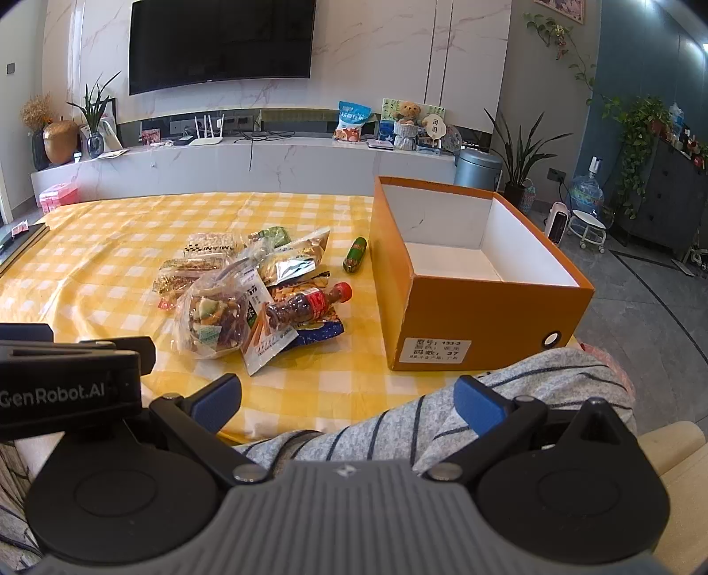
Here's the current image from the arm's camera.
* **pixel x=440, y=193 depth:** 0.50 m
* **lens-to-pixel x=101, y=305 distance:** 0.36 m
* **pixel x=255, y=139 distance from viewpoint:** 1.70 m
